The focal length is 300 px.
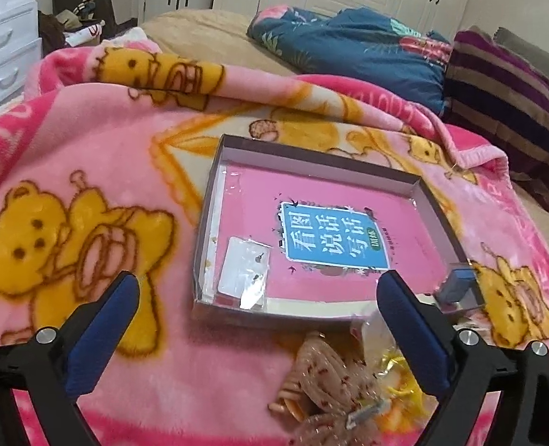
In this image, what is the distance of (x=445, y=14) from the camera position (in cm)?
198.7

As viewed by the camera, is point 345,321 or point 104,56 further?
point 104,56

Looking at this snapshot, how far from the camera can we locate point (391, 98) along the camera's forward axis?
1.835 feet

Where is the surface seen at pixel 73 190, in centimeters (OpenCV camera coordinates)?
(-22.2, -3.2, 27.1)

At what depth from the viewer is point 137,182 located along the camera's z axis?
0.306 m

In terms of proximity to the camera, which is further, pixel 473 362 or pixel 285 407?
pixel 285 407

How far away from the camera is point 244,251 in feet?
0.885

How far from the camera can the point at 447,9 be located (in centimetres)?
194.4

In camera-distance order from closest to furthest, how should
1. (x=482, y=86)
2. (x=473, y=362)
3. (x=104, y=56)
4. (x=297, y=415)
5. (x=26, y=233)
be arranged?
1. (x=473, y=362)
2. (x=297, y=415)
3. (x=26, y=233)
4. (x=104, y=56)
5. (x=482, y=86)

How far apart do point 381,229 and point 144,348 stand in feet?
0.970

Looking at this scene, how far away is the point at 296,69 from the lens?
0.774 m

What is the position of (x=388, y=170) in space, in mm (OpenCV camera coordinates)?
(168, -74, 404)

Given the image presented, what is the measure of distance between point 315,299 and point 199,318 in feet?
0.353

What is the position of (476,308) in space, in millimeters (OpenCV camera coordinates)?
(223, 99, 259)

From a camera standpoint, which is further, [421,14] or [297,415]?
[421,14]

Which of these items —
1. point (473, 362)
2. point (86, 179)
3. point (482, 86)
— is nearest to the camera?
point (473, 362)

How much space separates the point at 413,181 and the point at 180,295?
36.7cm

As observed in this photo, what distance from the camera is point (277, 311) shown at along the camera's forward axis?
0.812 ft

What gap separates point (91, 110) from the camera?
32.0 centimetres

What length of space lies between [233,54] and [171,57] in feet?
1.396

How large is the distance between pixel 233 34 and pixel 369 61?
0.586 meters

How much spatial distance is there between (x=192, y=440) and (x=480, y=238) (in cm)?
48.3

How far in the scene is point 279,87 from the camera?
461 millimetres
